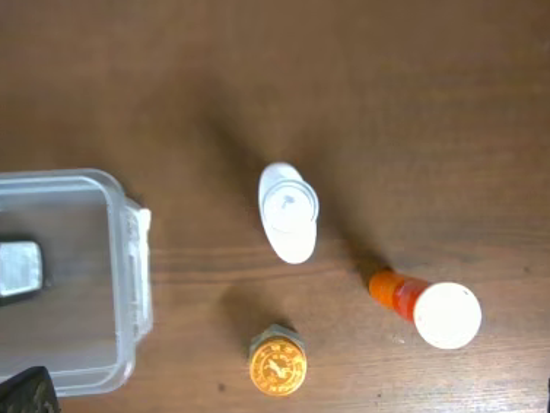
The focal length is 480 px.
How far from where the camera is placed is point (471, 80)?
1.293 feet

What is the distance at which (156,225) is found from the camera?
15.06 inches

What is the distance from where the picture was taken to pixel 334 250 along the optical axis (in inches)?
15.07

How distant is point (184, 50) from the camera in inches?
15.52

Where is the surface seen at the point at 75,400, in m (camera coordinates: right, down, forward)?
(-0.159, 0.154, 0.373)

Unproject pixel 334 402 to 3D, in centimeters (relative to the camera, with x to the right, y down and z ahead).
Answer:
(4.8, 15.7, 37.5)

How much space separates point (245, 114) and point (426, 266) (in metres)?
0.193

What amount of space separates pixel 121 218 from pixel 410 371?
25.5 cm

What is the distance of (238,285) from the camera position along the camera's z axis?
380 mm

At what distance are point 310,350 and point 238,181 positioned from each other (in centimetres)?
14.8

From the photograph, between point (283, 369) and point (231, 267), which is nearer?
point (283, 369)

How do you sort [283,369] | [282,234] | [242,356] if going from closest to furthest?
[282,234] → [283,369] → [242,356]

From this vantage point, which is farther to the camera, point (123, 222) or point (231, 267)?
point (231, 267)

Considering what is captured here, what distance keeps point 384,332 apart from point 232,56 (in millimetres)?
257

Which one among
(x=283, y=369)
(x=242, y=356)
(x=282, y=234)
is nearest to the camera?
(x=282, y=234)

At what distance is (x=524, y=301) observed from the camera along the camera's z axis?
1.250 feet

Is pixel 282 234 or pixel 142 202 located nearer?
pixel 282 234

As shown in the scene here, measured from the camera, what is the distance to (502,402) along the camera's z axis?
1.234ft

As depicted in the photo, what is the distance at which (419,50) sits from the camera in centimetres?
39.6

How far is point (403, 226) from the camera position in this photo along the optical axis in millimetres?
385

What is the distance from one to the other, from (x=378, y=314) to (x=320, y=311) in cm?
4.7

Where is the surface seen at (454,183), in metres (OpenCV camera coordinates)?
(0.148, -0.019, 0.387)

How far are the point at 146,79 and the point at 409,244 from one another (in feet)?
0.831
